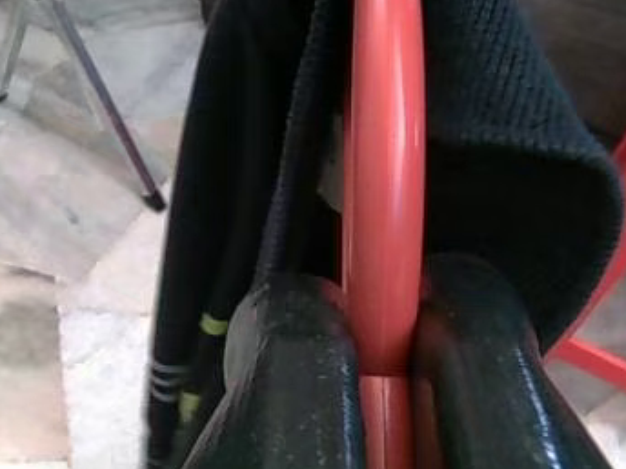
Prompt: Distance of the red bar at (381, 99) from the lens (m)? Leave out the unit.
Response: 0.091

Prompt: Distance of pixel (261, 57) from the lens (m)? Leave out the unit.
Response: 0.125

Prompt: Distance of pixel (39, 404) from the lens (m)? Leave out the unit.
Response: 0.928

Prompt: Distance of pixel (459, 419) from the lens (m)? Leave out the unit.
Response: 0.066

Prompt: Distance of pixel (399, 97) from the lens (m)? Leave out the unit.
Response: 0.091

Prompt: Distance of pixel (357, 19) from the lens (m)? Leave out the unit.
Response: 0.095

